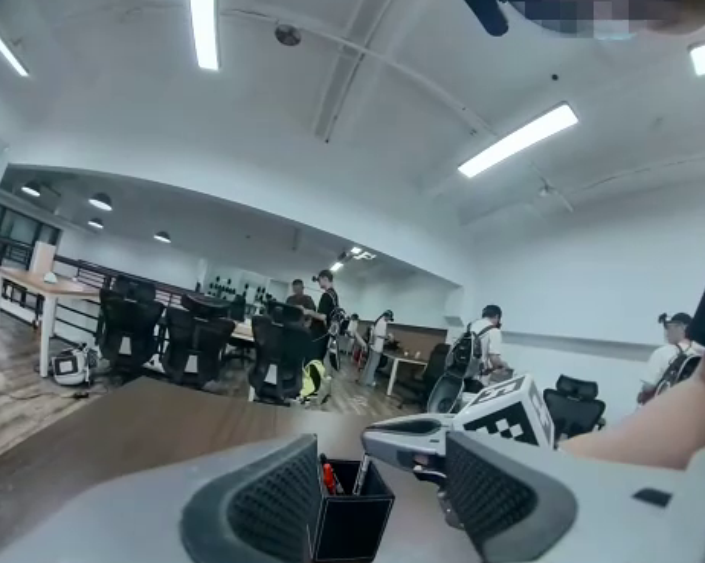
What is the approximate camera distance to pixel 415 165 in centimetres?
308.8

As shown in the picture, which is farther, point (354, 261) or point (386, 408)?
point (354, 261)

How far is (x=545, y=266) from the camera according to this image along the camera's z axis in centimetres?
231.7

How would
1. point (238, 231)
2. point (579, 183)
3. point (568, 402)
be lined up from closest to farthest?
point (568, 402) → point (579, 183) → point (238, 231)

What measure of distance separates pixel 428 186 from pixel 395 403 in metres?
3.383

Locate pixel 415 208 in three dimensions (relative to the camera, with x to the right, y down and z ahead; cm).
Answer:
(92.5, -111.7, 334.9)

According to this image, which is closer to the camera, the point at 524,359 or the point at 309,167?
the point at 524,359

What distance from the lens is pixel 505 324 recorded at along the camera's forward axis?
2635 mm

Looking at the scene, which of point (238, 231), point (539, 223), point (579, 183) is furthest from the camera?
point (238, 231)

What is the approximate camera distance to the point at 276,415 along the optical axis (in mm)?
621

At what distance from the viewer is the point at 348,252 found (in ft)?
16.152

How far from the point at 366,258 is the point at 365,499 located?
15.222 ft

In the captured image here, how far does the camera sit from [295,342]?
1782 millimetres

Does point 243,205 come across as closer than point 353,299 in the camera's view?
Yes

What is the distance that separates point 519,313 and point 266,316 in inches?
114.94

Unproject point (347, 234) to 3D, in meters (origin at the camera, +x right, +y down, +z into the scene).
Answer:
(-0.072, -0.611, 2.989)

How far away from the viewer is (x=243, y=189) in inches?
106.25

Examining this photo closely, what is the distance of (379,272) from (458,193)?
2373 mm

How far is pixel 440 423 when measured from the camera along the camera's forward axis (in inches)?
8.73

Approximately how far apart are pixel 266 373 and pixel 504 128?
131.43 inches

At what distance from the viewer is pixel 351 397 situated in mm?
3275

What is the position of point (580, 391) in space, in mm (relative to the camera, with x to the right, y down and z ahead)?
(1660, 752, 1078)

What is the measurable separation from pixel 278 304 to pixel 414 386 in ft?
9.483
